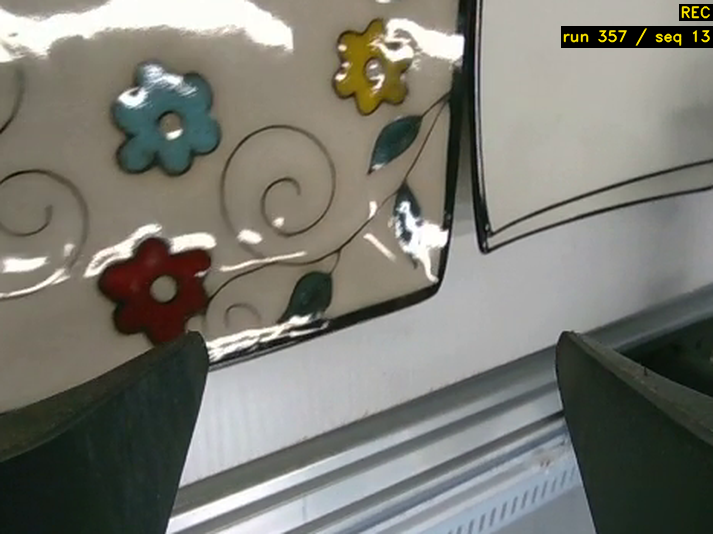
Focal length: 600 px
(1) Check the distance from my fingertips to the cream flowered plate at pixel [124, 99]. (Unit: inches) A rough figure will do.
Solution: Around 4 inches.
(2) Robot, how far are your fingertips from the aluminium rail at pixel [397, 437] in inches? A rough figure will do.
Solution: Around 8 inches.
